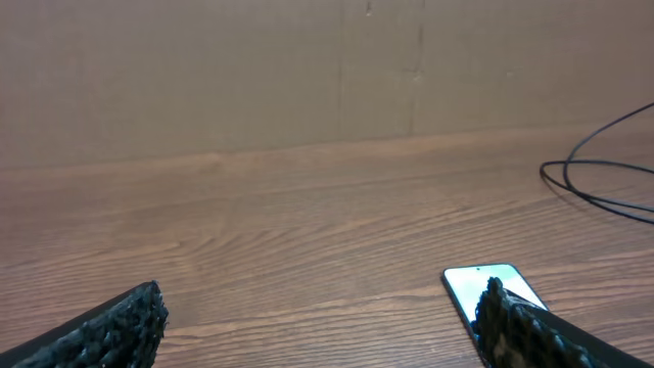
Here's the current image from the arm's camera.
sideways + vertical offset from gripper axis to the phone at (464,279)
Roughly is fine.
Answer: Right 0.13 m, then down 0.15 m.
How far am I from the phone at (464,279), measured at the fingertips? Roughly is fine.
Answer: 0.26 m.
